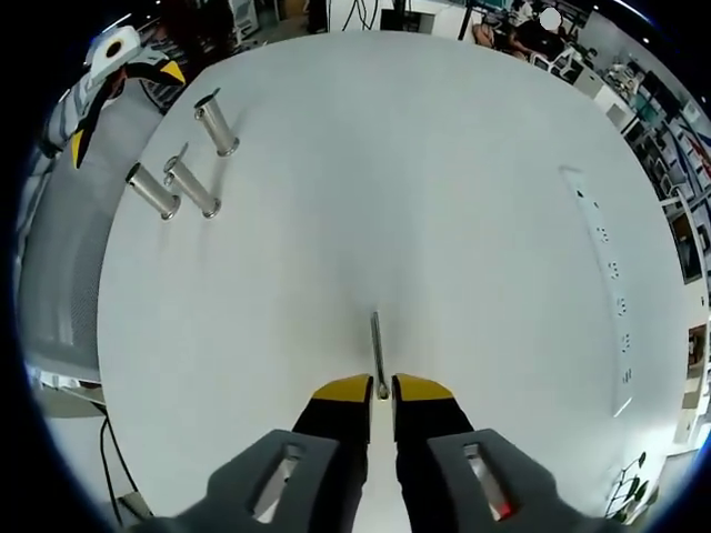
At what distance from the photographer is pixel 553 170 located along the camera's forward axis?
0.621 feet

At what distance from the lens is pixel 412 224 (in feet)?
0.518

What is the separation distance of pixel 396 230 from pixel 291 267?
0.073 m

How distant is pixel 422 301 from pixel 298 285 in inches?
3.08

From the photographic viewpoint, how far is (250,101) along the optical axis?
0.206m

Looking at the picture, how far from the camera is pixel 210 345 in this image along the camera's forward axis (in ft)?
0.421

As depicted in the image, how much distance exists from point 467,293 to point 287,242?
4.89 inches

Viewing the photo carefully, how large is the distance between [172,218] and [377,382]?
0.221m

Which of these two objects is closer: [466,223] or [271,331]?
[271,331]

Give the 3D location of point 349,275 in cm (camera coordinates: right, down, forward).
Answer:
(-1.3, 0.3, 14.6)

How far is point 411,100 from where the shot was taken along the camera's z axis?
0.675 feet

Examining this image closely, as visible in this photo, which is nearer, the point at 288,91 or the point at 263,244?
the point at 263,244

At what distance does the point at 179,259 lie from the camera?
0.145 metres

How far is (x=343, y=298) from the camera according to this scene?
0.142 metres

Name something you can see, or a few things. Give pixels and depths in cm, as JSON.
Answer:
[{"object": "loose cotter pin", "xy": [378, 345], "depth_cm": 13.2}]

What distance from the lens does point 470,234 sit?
0.158 meters

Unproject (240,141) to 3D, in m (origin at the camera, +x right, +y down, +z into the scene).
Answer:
(-0.130, -0.130, 0.182)

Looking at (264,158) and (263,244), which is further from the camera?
(264,158)
